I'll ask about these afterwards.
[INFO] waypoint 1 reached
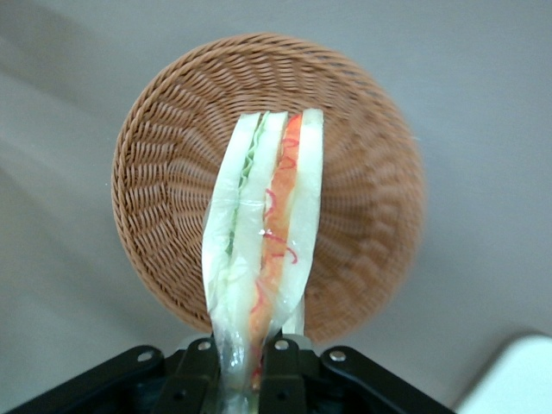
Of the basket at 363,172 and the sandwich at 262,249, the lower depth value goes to the sandwich.
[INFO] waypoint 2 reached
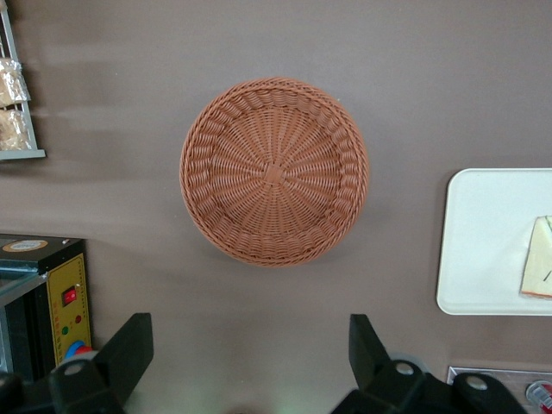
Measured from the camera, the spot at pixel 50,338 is 21.1 in away.
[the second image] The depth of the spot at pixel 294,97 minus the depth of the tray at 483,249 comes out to -3.3 in.
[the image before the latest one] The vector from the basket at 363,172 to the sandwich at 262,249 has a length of 8.0 in.
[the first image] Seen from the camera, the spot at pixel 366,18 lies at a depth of 12.0 in.
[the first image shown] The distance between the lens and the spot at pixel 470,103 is 12.0 in.
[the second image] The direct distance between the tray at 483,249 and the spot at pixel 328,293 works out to 11.2 in.
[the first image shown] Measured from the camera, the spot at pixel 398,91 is 12.3 in away.
